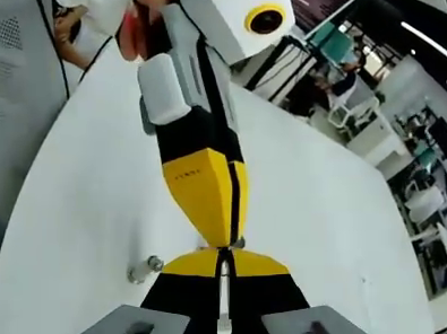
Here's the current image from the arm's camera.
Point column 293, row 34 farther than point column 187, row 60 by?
44.6 centimetres more distance.

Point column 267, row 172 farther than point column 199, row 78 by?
31.0 centimetres more distance.

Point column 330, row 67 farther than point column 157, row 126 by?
205.7 centimetres more distance.

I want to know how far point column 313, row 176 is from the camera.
Looks like 53.0 centimetres.

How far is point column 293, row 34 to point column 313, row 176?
The distance is about 38.3 centimetres.

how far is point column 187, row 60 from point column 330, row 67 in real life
I'd say 255.2 centimetres.

